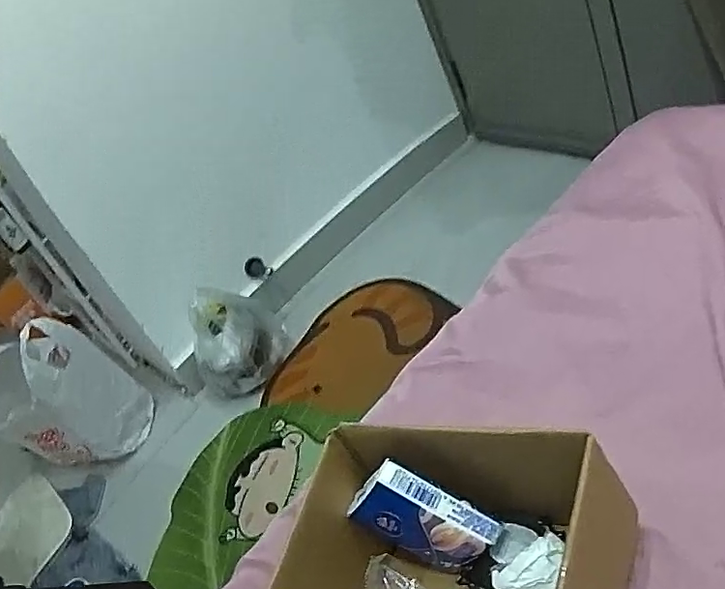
Q: Report the depth value at the point at (538, 334). No need to be exact. Say it as you would aloud.
A: Fifty-one centimetres
Q: farther from camera: the point at (507, 406) than the point at (296, 482)?
A: No
Q: I want the depth gap: how far behind the point at (129, 86) is the point at (435, 182)? No need to be exact. Say it as you would aloud.
A: Forty-five centimetres
